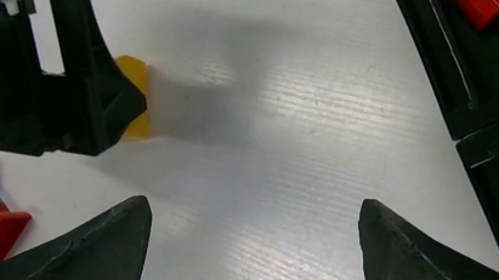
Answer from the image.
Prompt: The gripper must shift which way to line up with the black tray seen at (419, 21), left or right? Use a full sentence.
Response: Relative to the end effector, the black tray seen at (419, 21) falls on the right.

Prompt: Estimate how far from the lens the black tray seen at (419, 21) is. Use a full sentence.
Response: The distance between the camera and the black tray seen at (419, 21) comes out to 0.274 metres.

